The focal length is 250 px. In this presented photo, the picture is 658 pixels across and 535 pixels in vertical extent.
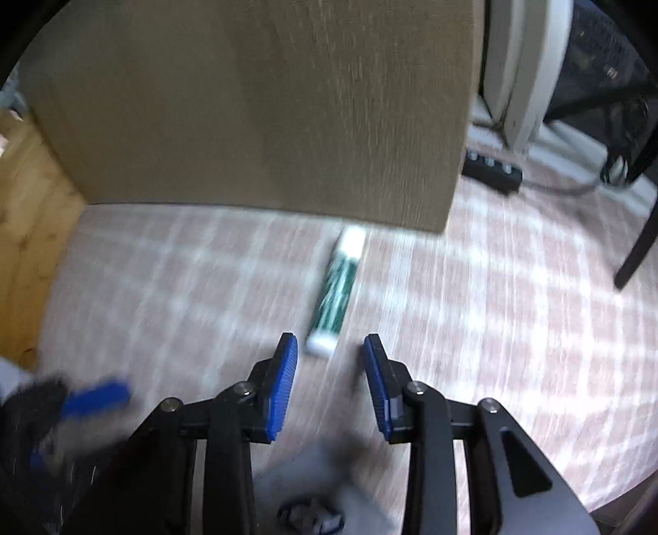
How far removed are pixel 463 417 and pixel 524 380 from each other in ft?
0.23

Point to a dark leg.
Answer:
(635, 251)

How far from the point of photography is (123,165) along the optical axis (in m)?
0.16

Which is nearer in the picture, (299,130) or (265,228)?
(299,130)

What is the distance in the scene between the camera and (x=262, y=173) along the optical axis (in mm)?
133

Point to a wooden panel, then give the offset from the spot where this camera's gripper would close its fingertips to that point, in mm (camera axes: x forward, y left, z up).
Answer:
(263,107), offset (-35, 31, 113)

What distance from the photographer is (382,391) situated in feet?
0.26

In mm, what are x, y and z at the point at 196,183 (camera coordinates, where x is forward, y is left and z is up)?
(156, 95, 67)

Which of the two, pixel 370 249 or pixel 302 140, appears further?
pixel 370 249

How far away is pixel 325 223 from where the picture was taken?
158mm

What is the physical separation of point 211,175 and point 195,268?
6.8 centimetres

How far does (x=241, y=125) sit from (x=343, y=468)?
182mm

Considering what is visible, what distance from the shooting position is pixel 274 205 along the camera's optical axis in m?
0.16

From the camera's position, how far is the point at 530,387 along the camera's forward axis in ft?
0.32

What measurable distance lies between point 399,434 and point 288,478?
0.288ft

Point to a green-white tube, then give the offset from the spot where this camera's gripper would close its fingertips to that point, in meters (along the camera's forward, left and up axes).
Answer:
(337, 292), offset (-0.004, -0.003, 0.029)

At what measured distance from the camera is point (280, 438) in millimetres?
116

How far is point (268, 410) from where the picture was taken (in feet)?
0.23

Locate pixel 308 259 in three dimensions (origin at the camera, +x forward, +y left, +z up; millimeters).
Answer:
(151, 12, 10)

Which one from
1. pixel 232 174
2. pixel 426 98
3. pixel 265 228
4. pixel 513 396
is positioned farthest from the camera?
pixel 265 228
